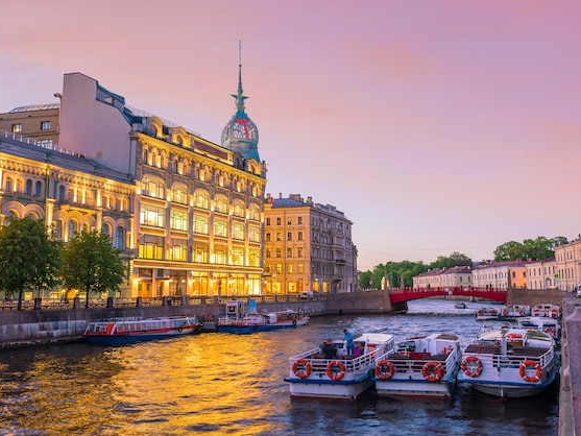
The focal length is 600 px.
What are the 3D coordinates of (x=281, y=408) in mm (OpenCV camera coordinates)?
(-384, 7837, 24904)

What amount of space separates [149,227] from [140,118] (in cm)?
1460

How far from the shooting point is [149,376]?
33.3 m

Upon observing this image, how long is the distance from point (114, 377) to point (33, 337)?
1878 centimetres

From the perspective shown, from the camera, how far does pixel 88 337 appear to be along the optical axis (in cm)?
5207

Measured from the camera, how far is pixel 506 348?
28240 mm

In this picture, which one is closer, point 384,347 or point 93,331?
point 384,347

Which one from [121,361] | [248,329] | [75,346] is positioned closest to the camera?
[121,361]

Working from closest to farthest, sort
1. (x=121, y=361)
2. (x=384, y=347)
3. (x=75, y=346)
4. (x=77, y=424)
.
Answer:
(x=77, y=424)
(x=384, y=347)
(x=121, y=361)
(x=75, y=346)

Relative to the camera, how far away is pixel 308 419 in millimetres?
22928

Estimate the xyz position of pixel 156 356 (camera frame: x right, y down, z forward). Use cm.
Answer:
(-939, 972, 4274)

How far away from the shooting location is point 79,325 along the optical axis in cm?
5379

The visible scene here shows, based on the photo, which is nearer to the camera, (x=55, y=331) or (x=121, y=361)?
(x=121, y=361)

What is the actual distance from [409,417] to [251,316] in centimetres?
4556

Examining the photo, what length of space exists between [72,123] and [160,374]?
54.9 metres

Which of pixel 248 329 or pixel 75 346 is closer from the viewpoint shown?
pixel 75 346

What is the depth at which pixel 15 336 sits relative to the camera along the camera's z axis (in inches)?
1831

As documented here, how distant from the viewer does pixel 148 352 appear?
45.6 metres

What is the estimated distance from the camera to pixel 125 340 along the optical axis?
170 ft

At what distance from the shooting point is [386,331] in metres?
64.7

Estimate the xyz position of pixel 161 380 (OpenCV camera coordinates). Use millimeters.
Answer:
(-6771, 8497, 31826)

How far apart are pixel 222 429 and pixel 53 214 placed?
156 ft

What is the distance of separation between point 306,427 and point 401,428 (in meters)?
3.41
